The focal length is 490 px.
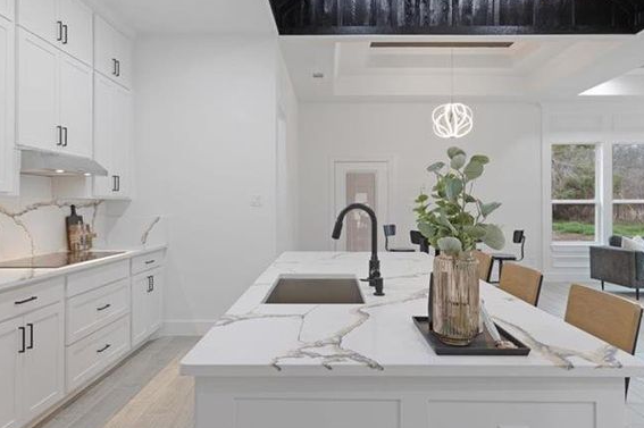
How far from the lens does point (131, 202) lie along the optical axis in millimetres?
4670

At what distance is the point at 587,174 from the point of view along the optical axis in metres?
8.25

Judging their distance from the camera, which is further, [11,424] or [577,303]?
[11,424]

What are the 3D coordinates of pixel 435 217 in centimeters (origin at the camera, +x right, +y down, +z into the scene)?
(32, 1, 136)

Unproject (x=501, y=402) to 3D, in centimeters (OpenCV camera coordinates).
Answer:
(45, 47, 123)

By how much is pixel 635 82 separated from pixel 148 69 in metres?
7.02

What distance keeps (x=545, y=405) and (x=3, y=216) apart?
3.56 metres

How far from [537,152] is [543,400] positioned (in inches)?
302

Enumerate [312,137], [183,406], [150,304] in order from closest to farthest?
[183,406] < [150,304] < [312,137]

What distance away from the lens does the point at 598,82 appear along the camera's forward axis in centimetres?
663

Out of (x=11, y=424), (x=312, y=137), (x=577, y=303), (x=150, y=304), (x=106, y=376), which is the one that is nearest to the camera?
(x=577, y=303)

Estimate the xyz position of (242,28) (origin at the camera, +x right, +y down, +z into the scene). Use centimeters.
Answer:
(-73, -171, 447)

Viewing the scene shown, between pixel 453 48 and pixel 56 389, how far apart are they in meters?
6.43

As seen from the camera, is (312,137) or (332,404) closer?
(332,404)

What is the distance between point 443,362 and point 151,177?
4.02 metres

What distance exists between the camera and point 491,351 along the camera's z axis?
1244 mm

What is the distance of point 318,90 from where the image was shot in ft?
23.7

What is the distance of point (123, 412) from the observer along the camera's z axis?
10.00ft

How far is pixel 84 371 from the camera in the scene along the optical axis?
3.23m

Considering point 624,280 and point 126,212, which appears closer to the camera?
point 126,212

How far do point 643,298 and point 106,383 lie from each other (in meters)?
6.75

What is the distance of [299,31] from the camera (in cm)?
475

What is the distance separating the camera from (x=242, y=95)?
15.1 feet
